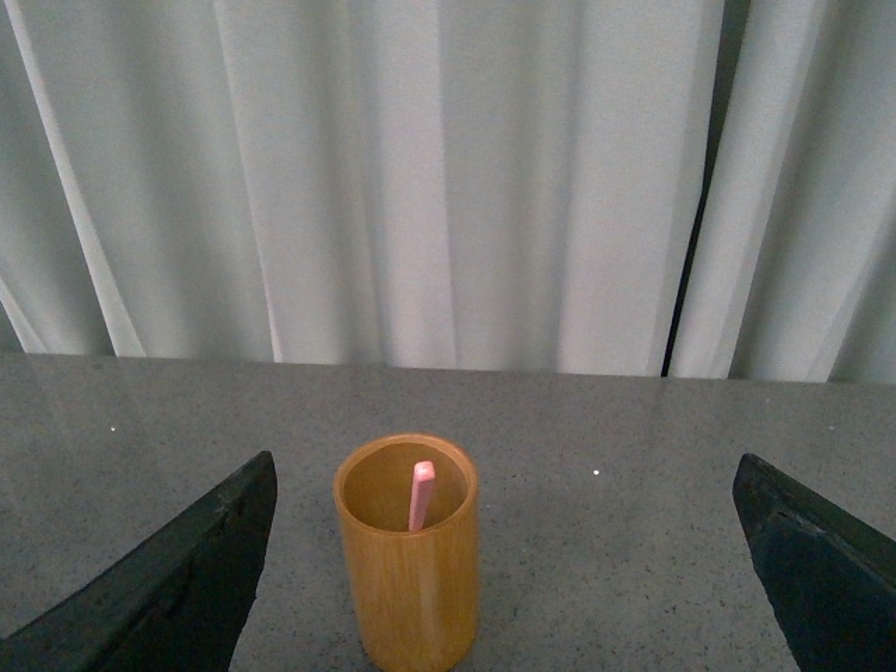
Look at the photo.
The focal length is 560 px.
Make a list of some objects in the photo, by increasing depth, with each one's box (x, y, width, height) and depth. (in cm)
pink stick: [409, 461, 26, 71], 21.1 cm
orange cup: [333, 434, 146, 238], 30.0 cm
white curtain: [0, 0, 896, 381], 52.3 cm

